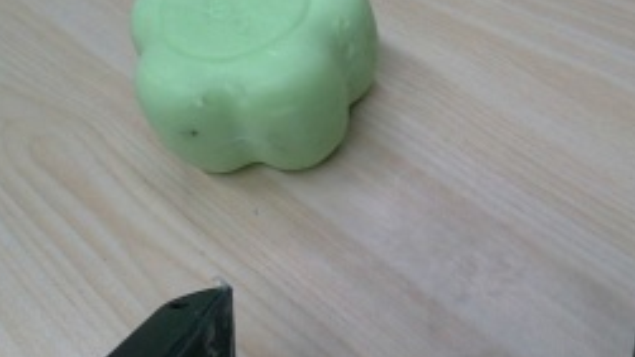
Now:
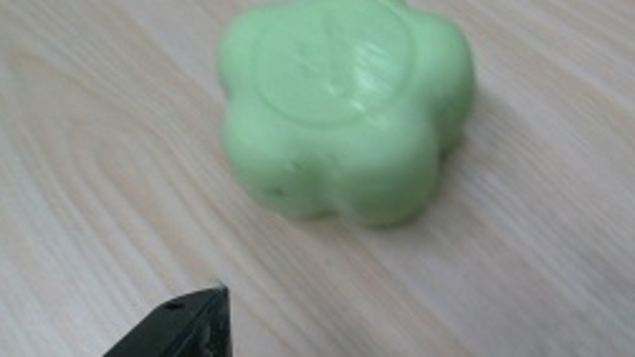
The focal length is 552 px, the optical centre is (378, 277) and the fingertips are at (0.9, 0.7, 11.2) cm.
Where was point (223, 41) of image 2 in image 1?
[133, 7]
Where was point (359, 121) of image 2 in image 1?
[259, 52]
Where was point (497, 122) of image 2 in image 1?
[407, 73]
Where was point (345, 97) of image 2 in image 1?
[246, 34]
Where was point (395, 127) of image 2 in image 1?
[294, 54]
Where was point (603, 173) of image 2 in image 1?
[512, 102]
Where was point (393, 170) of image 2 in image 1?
[295, 92]
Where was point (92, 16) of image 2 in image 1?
[25, 32]
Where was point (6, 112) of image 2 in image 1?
out of view
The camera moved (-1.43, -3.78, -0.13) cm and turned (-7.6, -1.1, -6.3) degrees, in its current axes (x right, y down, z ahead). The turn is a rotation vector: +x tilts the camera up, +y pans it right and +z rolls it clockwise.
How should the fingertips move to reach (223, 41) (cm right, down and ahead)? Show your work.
Match in image 1: (133, 7)
Lens distortion: small
Without the rotation = (133, 7) rotated by (7.6, 1.1, 6.3) degrees = (164, -115)
Parallax in y = -115 − 41 = -156 px
Pixels from centre = -115 − 277 = -392 px
Depth = (focal length × move down − pixels from centre × move ahead) ÷ parallax = (552 × (-3.78) − (-392) × (-0.13)) ÷ (-156) = (-2086.56 − 50.96) ÷ (-156) = -2137.52 ÷ (-156) = 13.7 cm
Right of the camera = (x − centre x) × depth ÷ focal length = (223 − 378) × 13.7 ÷ 552 = -3.8 cm
Down from the camera = (y − centre y) × depth ÷ focal length = (41 − 277) × 13.7 ÷ 552 = -5.9 cm
Offset = (right, down, depth) − fingertips = (-3.8, -5.9, 13.7) − (0.9, 0.7, 11.2) = (-4.7, -6.6, 2.5) cm
Between the fingers? no
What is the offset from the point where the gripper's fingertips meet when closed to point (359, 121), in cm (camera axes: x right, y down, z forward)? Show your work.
Match in image 1: (259, 52)
Lens distortion: small
Without the rotation = (259, 52) rotated by (7.6, 1.1, 6.3) degrees = (294, -50)
Parallax in y = -50 − 121 = -171 px
Pixels from centre = -50 − 277 = -327 px
Depth = (focal length × move down − pixels from centre × move ahead) ÷ parallax = (552 × (-3.78) − (-327) × (-0.13)) ÷ (-171) = (-2086.56 − 42.51) ÷ (-171) = -2129.07 ÷ (-171) = 12.5 cm
Right of the camera = (x − centre x) × depth ÷ focal length = (359 − 378) × 12.5 ÷ 552 = -0.4 cm
Down from the camera = (y − centre y) × depth ÷ focal length = (121 − 277) × 12.5 ÷ 552 = -3.5 cm
Offset = (right, down, depth) − fingertips = (-0.4, -3.5, 12.5) − (0.9, 0.7, 11.2) = (-1.3, -4.2, 1.3) cm
Between the fingers? no
